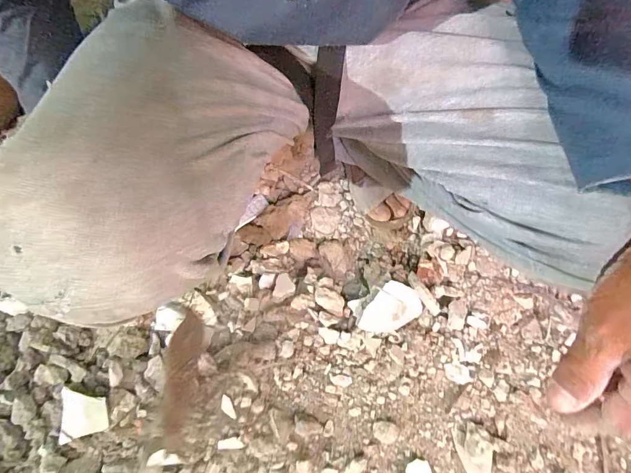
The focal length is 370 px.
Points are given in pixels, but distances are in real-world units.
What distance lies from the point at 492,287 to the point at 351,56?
1.239 ft

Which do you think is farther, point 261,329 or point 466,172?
point 261,329

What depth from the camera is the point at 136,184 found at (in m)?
0.173

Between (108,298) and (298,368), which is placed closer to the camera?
(108,298)

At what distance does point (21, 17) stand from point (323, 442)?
1.815 feet

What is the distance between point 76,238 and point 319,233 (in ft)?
1.431

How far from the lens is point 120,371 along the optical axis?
1.617ft

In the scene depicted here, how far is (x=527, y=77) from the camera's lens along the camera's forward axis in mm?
280

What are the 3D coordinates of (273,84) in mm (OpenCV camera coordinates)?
(-37, -137, 329)

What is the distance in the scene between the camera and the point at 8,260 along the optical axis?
17.1 cm

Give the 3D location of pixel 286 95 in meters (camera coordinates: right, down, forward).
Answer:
(-0.027, -0.131, 0.339)

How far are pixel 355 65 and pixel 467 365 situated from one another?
410 millimetres

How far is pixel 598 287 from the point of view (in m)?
0.209

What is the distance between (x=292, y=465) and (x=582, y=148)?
1.485ft

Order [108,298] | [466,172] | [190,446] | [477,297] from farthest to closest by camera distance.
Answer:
[477,297] → [190,446] → [466,172] → [108,298]

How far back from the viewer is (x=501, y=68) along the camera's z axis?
0.292 m

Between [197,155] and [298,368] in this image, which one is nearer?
[197,155]

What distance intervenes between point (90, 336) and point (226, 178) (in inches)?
17.56

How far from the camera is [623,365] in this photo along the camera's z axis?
0.203 metres

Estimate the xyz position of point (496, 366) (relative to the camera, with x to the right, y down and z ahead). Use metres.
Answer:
(0.246, 0.177, 0.497)

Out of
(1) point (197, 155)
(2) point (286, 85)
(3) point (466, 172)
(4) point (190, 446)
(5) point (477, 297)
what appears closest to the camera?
(1) point (197, 155)

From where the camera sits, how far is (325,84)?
13.14 inches

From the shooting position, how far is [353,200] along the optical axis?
0.593 meters
